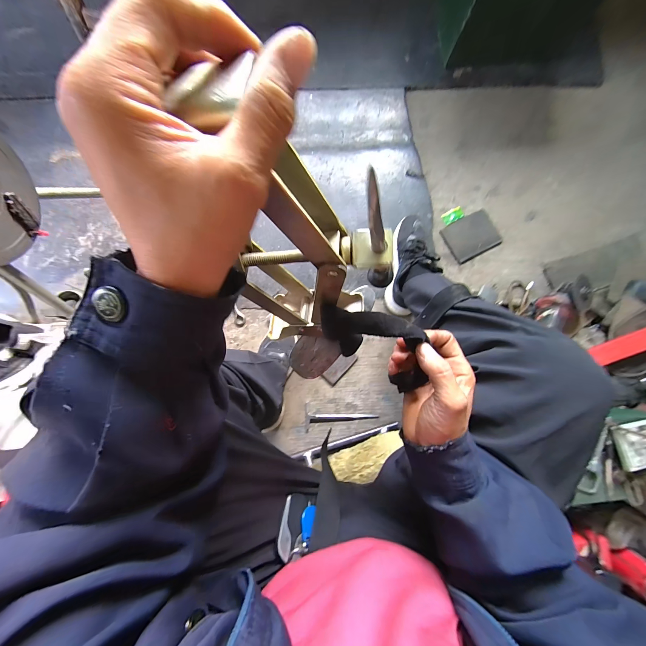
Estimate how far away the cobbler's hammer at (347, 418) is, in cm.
71.4
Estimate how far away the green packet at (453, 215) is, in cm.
78.4
